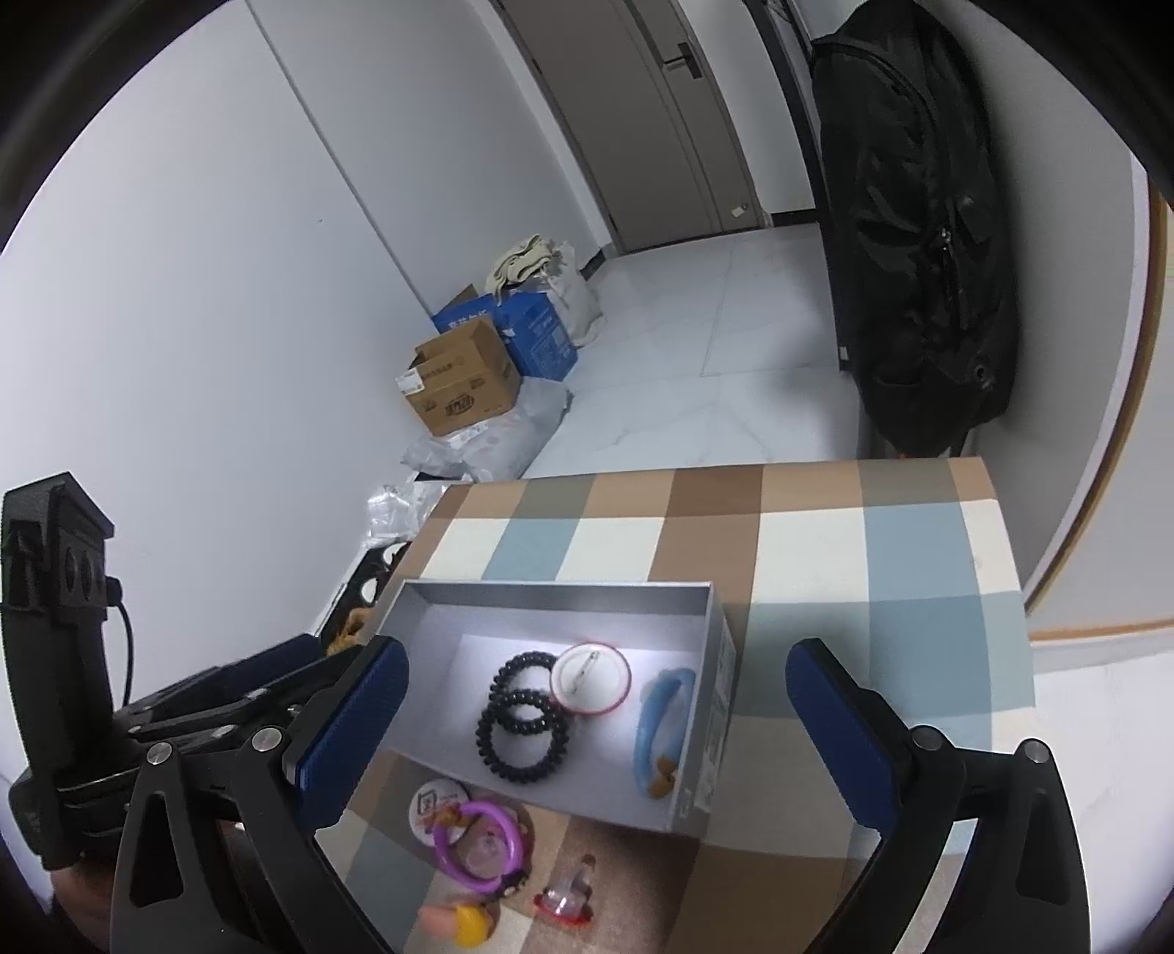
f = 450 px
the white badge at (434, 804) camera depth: 8 in
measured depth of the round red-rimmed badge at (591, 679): 9 in
